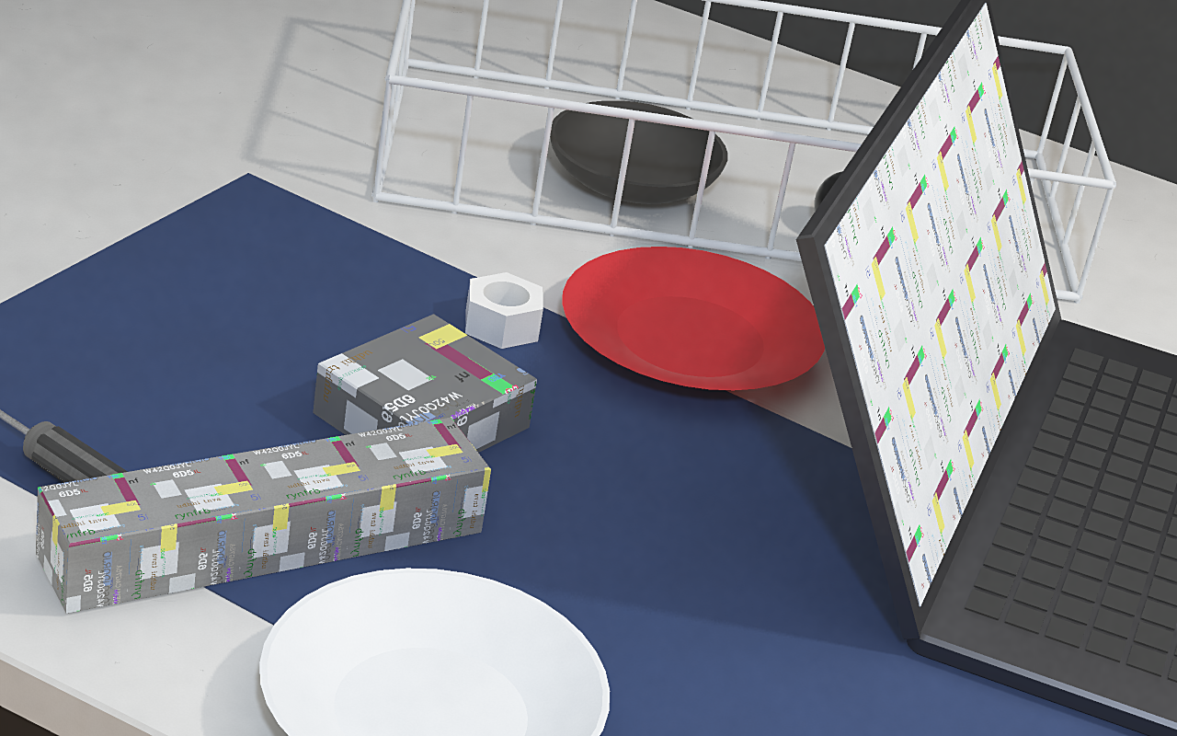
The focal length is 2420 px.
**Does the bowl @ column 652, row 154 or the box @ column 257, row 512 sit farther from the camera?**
the bowl

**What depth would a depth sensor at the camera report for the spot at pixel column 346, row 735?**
about 38.8 inches

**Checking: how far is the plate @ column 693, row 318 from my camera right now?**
about 51.3 inches

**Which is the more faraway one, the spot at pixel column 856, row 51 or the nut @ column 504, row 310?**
the spot at pixel column 856, row 51

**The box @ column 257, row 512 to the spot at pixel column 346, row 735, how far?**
about 4.6 inches

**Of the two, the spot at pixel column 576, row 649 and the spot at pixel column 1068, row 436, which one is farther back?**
the spot at pixel column 1068, row 436

